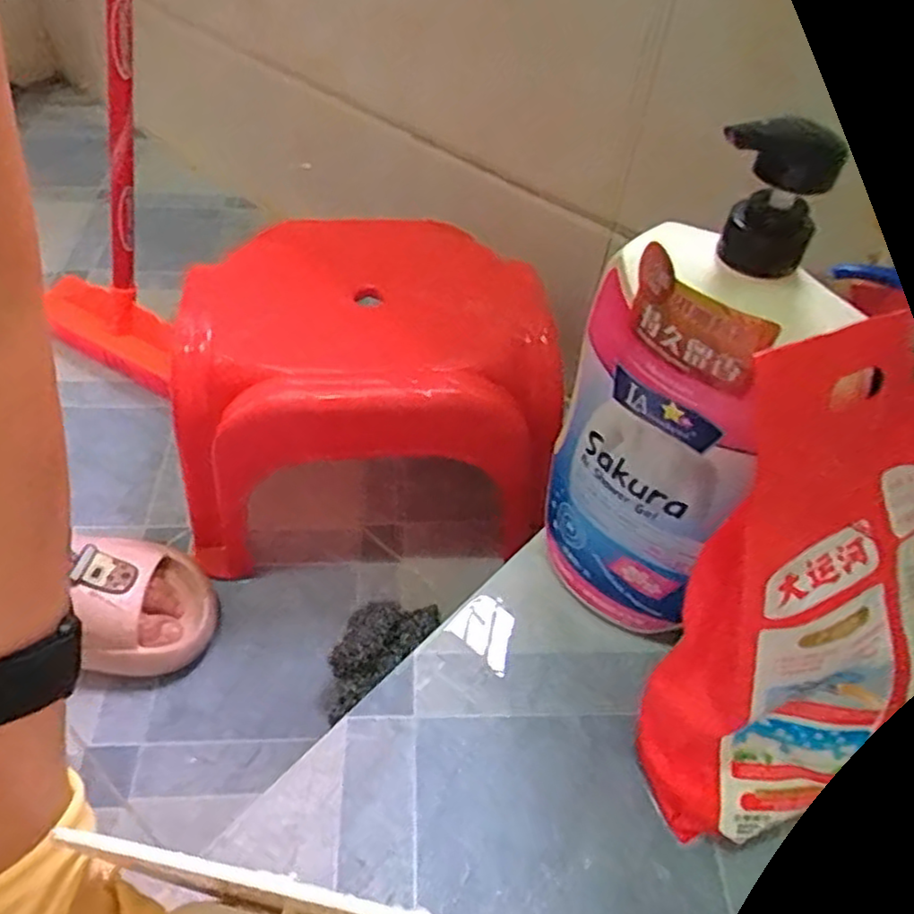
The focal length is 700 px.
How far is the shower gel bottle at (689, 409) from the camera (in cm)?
38.3
